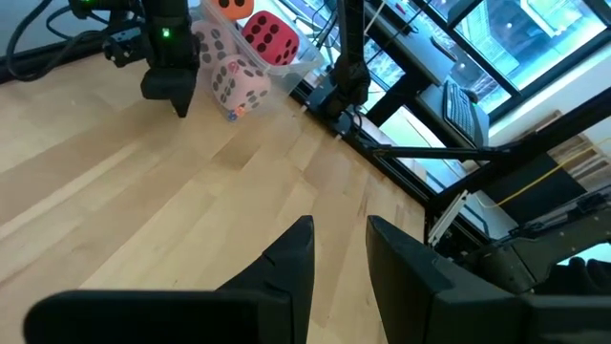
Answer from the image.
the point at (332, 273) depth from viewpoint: 20.1 inches.
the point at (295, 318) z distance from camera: 2.6 inches.
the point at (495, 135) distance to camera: 120.2 inches.
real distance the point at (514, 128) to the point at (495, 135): 6.4 inches.
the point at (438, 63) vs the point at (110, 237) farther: The point at (438, 63).
